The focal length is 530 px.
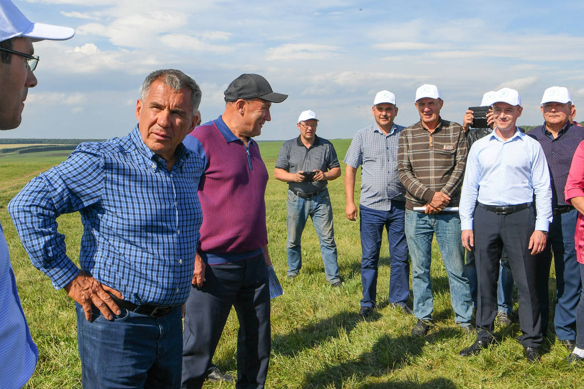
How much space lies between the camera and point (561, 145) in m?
5.73

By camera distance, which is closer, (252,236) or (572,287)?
(252,236)

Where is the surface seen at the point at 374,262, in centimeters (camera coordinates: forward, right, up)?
(659, 102, -83)

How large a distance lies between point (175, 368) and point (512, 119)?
13.2ft

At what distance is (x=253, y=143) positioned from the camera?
13.5 ft

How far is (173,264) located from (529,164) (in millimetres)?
3893

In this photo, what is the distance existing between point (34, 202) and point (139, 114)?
28.0 inches

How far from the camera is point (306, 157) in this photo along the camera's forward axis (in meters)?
8.32

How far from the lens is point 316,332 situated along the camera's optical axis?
5767mm

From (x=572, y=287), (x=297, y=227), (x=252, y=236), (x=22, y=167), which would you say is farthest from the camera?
(x=22, y=167)

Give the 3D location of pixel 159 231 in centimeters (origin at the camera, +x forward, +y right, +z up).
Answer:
(259, -65, -18)

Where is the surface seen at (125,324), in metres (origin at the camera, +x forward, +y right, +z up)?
(2.48, -0.77, -0.60)

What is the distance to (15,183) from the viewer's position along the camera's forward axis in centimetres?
3524

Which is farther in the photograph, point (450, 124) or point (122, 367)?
point (450, 124)

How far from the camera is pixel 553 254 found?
19.2 ft

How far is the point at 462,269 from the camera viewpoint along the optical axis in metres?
5.94

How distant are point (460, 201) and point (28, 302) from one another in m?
5.24

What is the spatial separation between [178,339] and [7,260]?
4.54 feet

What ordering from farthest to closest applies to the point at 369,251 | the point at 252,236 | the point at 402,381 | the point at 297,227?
1. the point at 297,227
2. the point at 369,251
3. the point at 402,381
4. the point at 252,236

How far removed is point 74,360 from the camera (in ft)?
16.0

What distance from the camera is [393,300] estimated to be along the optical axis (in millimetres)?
6554

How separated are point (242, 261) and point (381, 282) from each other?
14.5 feet

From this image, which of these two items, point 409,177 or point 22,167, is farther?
point 22,167
